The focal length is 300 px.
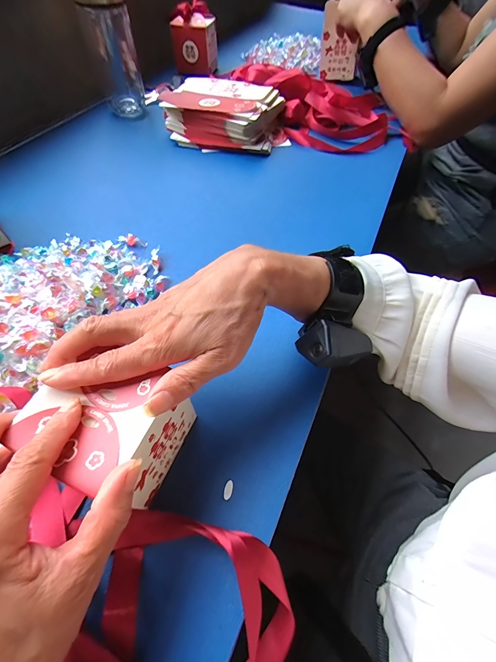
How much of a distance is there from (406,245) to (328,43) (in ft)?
1.73

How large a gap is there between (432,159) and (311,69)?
406 millimetres

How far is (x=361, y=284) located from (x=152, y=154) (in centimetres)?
45.4

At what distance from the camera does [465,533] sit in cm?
21.2

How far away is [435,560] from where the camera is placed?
219mm

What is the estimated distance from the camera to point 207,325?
184mm

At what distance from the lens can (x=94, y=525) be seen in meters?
0.14

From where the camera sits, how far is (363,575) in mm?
391

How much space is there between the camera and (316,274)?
223 mm

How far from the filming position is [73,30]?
51.1 cm

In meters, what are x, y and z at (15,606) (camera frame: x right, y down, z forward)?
(-0.096, 0.114, 0.122)

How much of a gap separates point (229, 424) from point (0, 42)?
69.6cm

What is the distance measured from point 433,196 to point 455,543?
84.2 centimetres

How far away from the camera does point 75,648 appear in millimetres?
171

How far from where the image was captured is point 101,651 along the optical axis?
0.17 metres

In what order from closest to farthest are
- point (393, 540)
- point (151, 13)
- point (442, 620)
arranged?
point (442, 620) → point (393, 540) → point (151, 13)

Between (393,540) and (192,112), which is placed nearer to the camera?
(393,540)

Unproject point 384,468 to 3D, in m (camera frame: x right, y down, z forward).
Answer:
(0.247, 0.248, 0.534)

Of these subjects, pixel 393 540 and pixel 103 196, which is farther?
pixel 103 196

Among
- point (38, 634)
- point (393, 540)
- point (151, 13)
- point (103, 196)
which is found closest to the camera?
point (38, 634)

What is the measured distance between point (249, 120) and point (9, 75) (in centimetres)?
41.2

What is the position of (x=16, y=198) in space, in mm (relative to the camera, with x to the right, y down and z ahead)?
(-343, -197, 438)

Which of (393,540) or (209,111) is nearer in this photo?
(393,540)
